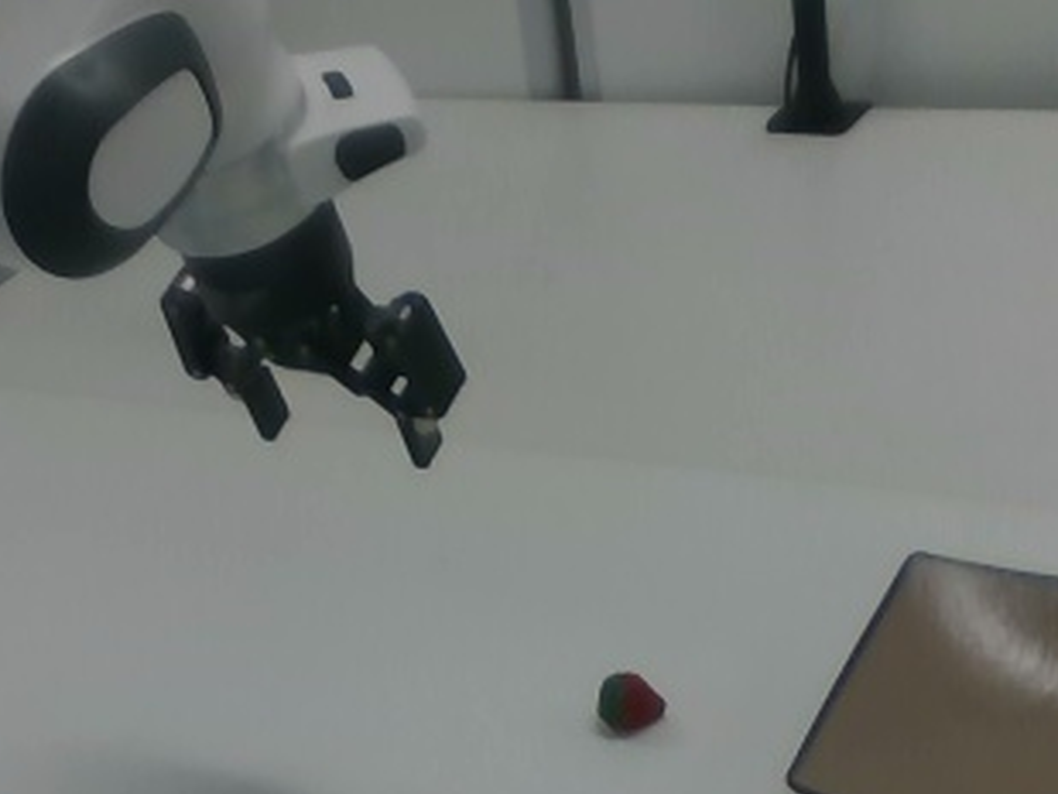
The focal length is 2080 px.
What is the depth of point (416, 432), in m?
1.019
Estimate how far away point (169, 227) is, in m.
0.911
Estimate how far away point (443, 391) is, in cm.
98.9
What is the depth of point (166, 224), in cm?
91.1
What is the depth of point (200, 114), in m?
0.823
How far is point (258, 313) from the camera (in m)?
0.947
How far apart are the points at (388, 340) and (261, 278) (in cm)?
6.7
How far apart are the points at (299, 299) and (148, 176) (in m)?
0.150
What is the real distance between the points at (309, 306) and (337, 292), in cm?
1.6
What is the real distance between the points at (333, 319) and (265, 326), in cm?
3.5
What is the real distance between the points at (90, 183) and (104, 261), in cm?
4.3
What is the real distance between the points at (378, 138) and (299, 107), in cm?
3.8
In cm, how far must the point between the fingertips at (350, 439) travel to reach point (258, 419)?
4.9
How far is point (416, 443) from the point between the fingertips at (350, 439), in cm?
5.3
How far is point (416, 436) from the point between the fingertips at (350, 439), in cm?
5.4
